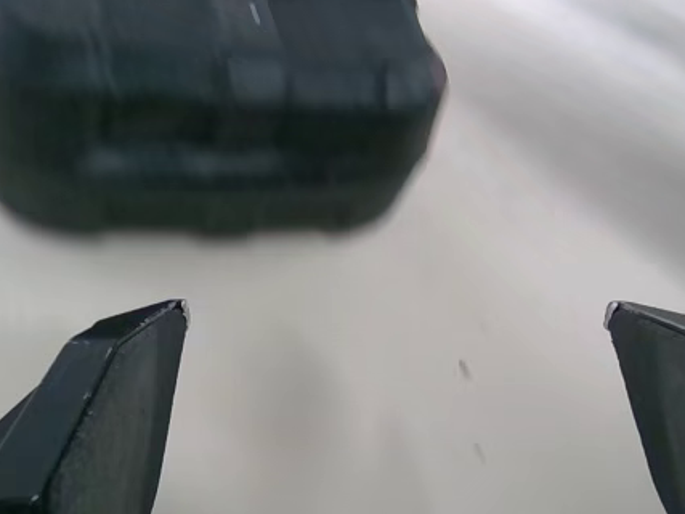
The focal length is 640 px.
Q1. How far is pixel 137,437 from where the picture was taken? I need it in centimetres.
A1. 7.8 cm.

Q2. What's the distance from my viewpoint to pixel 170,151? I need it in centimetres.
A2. 16.2 cm.

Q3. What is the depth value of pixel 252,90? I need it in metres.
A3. 0.159 m.

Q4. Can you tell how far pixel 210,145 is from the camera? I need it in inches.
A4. 6.4 in.

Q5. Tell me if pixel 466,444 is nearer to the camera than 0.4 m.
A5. Yes.

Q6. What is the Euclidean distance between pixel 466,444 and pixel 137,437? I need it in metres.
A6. 0.106 m.

